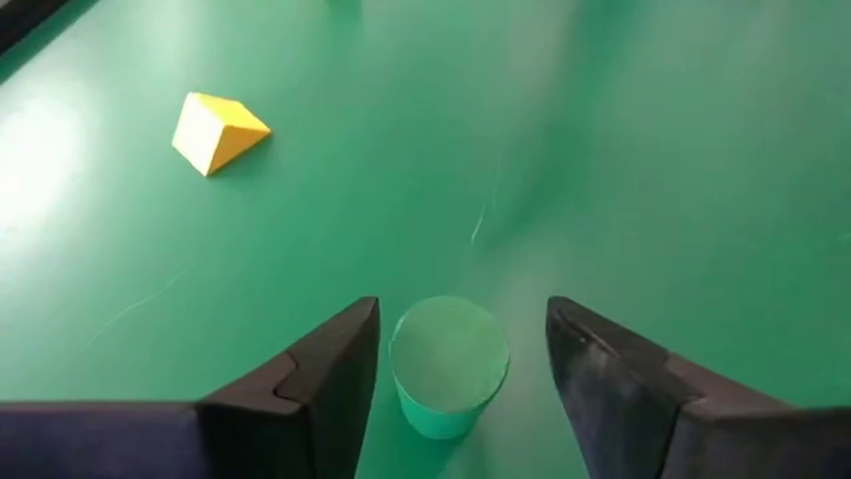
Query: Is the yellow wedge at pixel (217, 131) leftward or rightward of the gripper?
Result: left
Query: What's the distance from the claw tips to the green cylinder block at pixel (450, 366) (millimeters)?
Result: around 13 millimeters
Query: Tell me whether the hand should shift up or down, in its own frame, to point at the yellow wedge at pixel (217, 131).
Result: up
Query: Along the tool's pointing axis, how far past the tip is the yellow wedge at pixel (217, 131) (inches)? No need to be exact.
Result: around 4 inches
